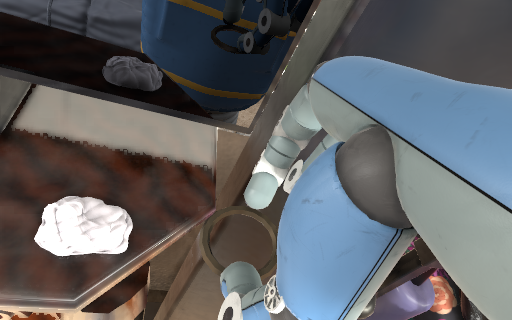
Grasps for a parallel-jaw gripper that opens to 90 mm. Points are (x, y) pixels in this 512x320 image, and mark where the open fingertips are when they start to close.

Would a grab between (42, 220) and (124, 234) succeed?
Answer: No

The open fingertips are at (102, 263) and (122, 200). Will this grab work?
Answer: Yes

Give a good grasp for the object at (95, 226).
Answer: [[72, 268], [98, 193]]

